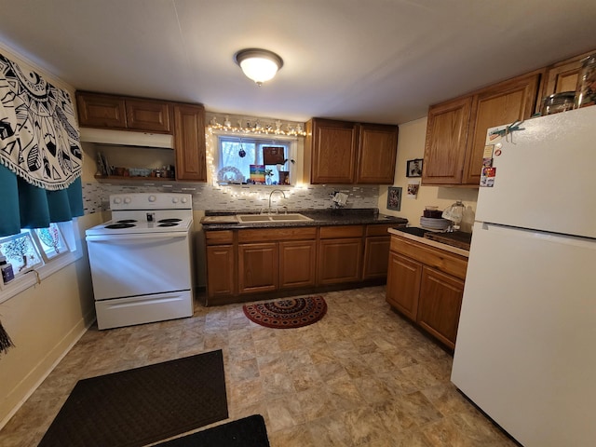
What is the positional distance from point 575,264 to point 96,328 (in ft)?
10.9

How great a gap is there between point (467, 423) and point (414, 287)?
1.01 m

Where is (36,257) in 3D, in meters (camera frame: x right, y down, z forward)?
(-1.84, 0.24, 1.69)

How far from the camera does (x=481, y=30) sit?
4.05ft

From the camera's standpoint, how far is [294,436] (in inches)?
50.6

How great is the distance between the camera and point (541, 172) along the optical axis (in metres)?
1.12

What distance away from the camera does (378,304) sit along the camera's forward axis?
2.73 metres

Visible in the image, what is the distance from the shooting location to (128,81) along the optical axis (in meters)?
1.97

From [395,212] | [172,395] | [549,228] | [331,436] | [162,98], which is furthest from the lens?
[395,212]

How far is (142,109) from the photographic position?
2.35m

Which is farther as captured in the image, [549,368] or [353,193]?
[353,193]

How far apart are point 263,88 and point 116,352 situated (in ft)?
8.03

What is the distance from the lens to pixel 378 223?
2.99 metres

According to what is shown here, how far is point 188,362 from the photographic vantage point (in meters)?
1.79

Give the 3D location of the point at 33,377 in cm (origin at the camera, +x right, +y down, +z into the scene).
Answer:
(-170, 99, 154)

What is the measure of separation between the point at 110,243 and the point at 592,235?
3.00 m

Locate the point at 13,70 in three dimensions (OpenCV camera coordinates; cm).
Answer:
(-163, -88, 137)

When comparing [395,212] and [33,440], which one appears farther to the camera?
[395,212]

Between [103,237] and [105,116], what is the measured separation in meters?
1.16

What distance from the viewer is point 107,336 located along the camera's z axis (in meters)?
2.06

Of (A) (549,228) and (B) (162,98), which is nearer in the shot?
(A) (549,228)

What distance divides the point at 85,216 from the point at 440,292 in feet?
10.6

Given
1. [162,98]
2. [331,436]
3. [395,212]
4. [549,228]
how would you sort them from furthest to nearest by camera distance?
[395,212]
[162,98]
[331,436]
[549,228]
